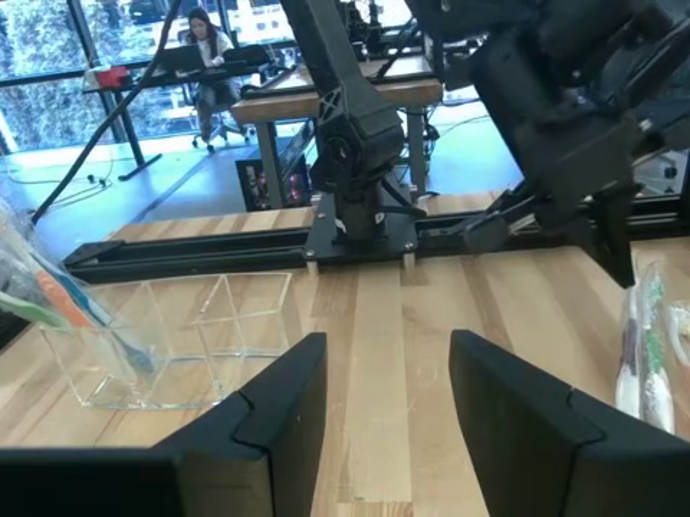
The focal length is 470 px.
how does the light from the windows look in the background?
it's bright daylight with a cool, bluish tint.
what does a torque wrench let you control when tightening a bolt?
how much turning force is applied
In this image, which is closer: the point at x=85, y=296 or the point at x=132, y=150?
The point at x=85, y=296, by the look of it.
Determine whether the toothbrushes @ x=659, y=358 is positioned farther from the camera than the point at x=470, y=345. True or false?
true
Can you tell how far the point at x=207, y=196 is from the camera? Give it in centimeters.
I'd say 328.6 cm.
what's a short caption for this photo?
robot arms at a wooden workbench
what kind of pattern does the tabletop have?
it has wood grain in strips of lighter and darker brown.
